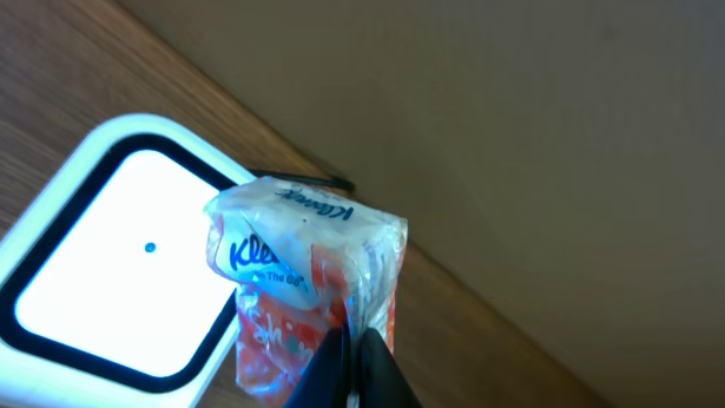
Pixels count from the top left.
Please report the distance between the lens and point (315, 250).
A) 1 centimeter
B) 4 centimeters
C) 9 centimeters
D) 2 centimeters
C)
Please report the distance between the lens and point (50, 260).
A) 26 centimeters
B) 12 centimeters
B)
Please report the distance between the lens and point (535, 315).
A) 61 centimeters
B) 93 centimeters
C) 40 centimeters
C)
